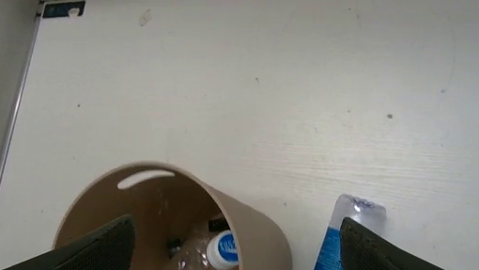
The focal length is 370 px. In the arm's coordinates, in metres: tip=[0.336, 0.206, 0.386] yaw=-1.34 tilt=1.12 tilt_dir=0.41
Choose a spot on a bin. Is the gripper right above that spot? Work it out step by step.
Bin: pixel (266, 254)
Going straight down, the gripper lands at: (343, 251)
Offset right in the image ≈ -0.059 m
Offset up in the image ≈ -0.008 m
Image right, in the arm's axes = (cos(yaw), sin(yaw)) = (cos(-1.34), sin(-1.34)) = (0.229, -0.973)
Image up, in the arm's axes = (-sin(yaw), cos(yaw)) = (0.973, 0.229)
Move = offset right * image right + offset up * image up = -0.059 * (0.229, -0.973) + (-0.008) * (0.973, 0.229) = (-0.021, 0.056) m
Goal = tip + move = (0.336, 0.206) + (-0.021, 0.056) = (0.315, 0.262) m
Length of the move = sqrt((-0.021)^2 + 0.056^2) = 0.060 m
Lined up (within 0.02 m)? 0.060 >= 0.02, so no
